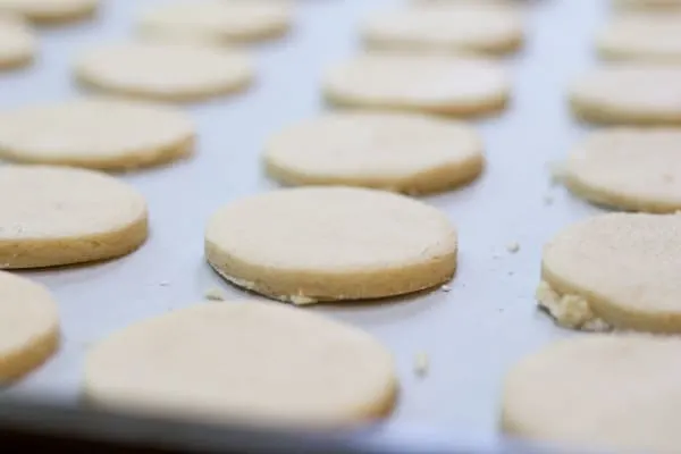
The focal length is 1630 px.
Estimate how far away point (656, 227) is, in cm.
40.9
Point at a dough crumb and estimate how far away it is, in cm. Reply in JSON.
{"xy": [570, 310], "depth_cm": 37.3}
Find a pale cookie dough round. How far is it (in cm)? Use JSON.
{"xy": [243, 367], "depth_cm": 33.4}
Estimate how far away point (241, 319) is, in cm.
35.4
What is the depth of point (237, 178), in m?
0.468
